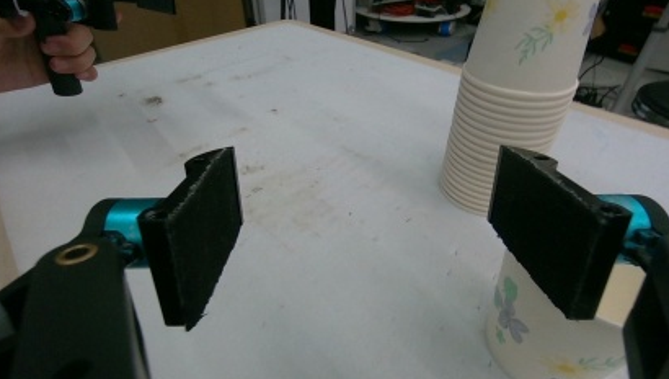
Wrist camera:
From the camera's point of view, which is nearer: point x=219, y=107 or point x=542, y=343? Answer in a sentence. Of point x=219, y=107 and point x=542, y=343, the camera is closer to point x=542, y=343.
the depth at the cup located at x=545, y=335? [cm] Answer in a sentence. Seen from the camera, the cup located at x=545, y=335 lies at a depth of 14.7 cm.
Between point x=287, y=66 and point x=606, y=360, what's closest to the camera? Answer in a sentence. Comparing how far point x=287, y=66 and point x=606, y=360 are from the camera, the nearer is point x=606, y=360.
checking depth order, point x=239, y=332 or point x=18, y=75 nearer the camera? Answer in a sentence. Out of point x=239, y=332 and point x=18, y=75, closest to the camera is point x=239, y=332.
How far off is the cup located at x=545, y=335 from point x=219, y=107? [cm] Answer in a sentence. In the real scene, point x=219, y=107 and the cup located at x=545, y=335 are separated by 39.0 cm, point to point.
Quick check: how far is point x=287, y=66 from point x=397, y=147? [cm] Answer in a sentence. The vector from point x=287, y=66 to point x=397, y=147 has a length of 26.0 cm.
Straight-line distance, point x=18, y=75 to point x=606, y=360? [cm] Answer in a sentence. The direct distance between point x=18, y=75 and point x=606, y=360 works out to 47.2 cm.
